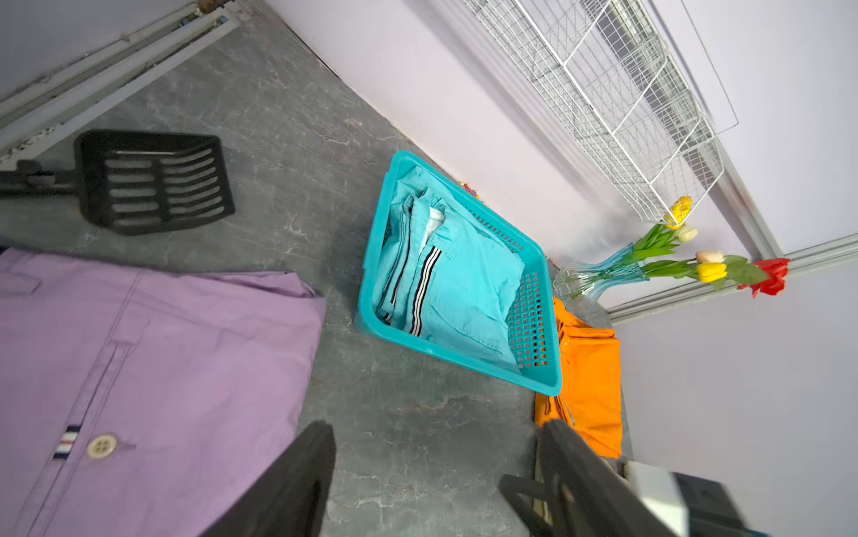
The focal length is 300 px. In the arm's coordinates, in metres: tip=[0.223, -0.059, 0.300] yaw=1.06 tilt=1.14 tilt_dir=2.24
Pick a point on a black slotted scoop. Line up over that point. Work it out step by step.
Black slotted scoop: at (153, 181)
Where the gripper would land: (247, 446)
Error right in the picture ≈ -0.148 m
Error up in the picture ≈ 0.225 m
Picture right, in the arm's axes = (cos(yaw), sin(yaw)) = (cos(1.06), sin(1.06)) = (0.489, 0.872)
Picture up, in the arm's axes = (-sin(yaw), cos(yaw)) = (-0.872, 0.489)
Move = error right · picture right + error up · picture up = -0.148 · (0.489, 0.872) + 0.225 · (-0.872, 0.489) = (-0.269, -0.019) m
Goal = tip + move = (0.223, -0.059) + (-0.269, -0.019) = (-0.046, -0.078) m
Distance to move = √((-0.269)² + (-0.019)²) = 0.270 m
Lined up before the move (within 0.02 m)? 0.270 ≥ 0.02, so no
